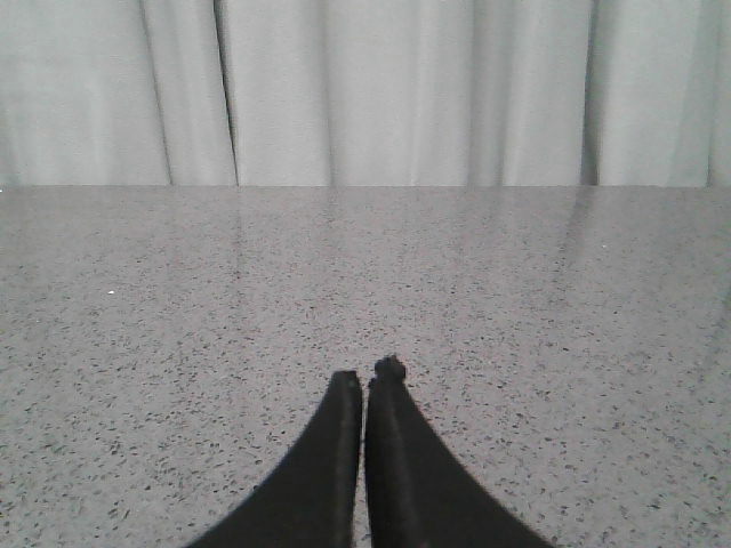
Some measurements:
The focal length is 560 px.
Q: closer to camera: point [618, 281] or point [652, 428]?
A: Point [652, 428]
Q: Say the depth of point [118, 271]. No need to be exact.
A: About 42 centimeters
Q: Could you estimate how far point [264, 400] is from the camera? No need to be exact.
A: About 28 centimeters
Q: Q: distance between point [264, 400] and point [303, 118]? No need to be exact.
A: About 40 centimeters
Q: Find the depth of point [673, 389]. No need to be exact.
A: About 29 centimeters
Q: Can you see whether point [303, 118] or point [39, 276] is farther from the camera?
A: Point [303, 118]
